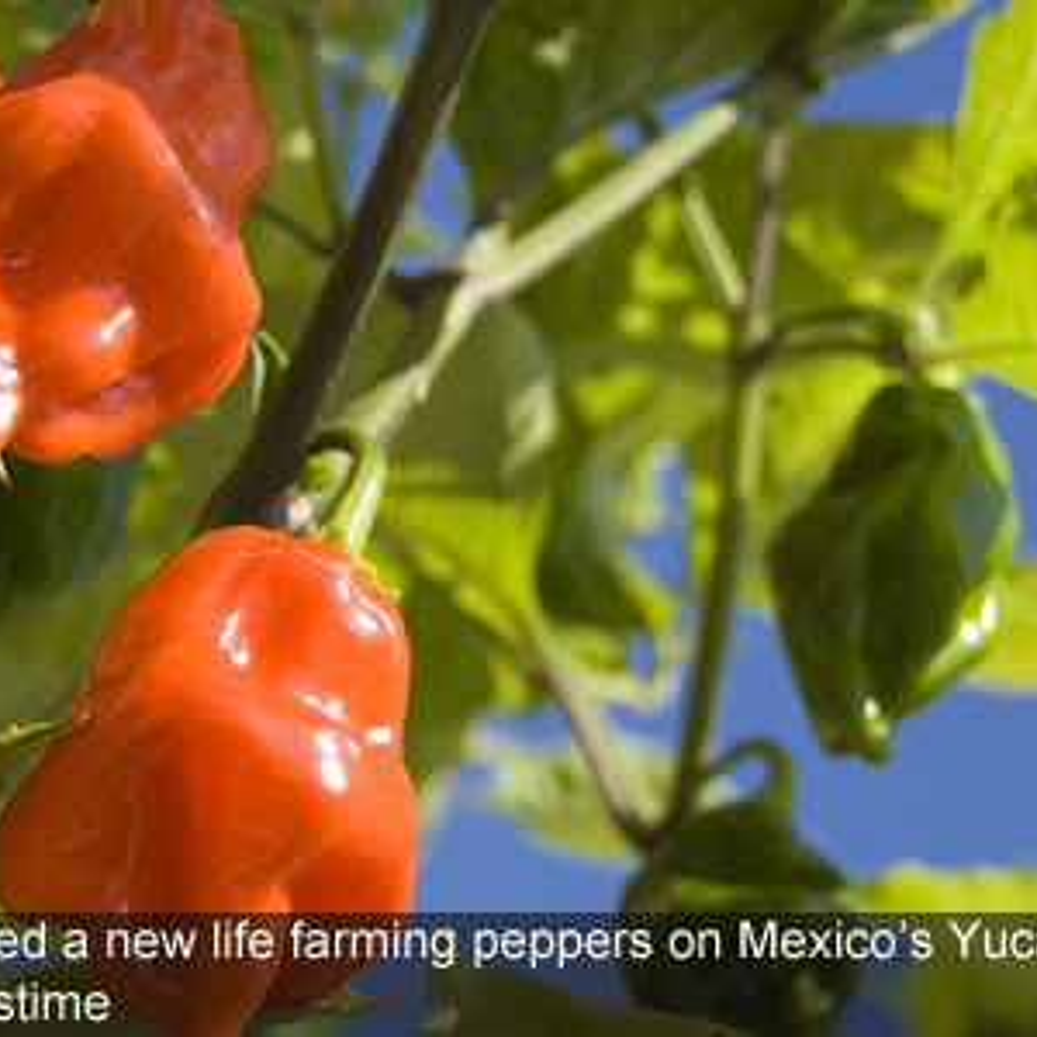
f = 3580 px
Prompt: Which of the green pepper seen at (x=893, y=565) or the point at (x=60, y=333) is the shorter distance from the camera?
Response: the point at (x=60, y=333)

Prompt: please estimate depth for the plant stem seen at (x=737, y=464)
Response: 51.1 cm

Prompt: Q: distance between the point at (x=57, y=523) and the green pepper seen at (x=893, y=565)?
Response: 11.0 cm

